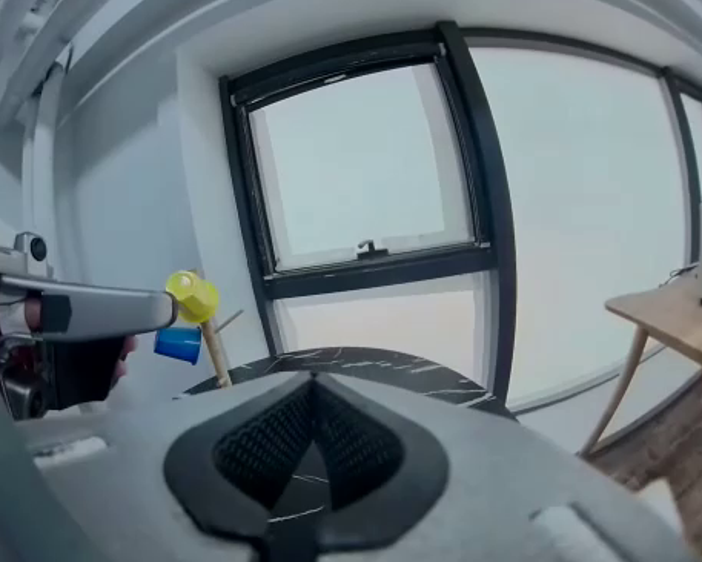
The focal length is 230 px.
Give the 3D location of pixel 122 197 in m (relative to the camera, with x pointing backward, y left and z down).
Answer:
(-0.549, 0.801, -0.281)

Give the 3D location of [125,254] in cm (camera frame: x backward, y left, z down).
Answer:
(-60.1, 80.8, -7.8)

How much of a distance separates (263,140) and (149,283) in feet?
2.34

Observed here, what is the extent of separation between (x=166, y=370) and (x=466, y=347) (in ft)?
3.97

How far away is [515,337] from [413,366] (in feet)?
1.88

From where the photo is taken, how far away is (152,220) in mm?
563

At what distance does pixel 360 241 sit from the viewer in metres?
0.90

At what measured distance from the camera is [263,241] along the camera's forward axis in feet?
2.72

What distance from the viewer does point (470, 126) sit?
686mm

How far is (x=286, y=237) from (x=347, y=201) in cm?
29.0

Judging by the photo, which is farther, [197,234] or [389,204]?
[389,204]

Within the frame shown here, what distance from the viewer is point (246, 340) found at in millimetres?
756

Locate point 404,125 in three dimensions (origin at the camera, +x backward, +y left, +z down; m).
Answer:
(-0.768, -0.221, -0.584)

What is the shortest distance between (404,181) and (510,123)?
502 mm

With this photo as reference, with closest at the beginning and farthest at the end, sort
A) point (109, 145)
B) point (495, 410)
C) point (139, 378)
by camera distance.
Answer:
point (495, 410) → point (109, 145) → point (139, 378)

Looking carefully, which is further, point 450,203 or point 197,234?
point 450,203

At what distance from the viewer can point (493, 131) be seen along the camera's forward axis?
2.144ft

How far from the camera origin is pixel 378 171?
824 mm

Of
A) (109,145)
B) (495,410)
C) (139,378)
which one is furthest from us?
(139,378)

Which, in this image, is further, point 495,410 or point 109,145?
point 109,145

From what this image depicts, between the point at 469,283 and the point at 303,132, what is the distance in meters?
0.88

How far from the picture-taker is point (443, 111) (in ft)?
2.43

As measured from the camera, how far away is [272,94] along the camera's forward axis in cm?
69.1
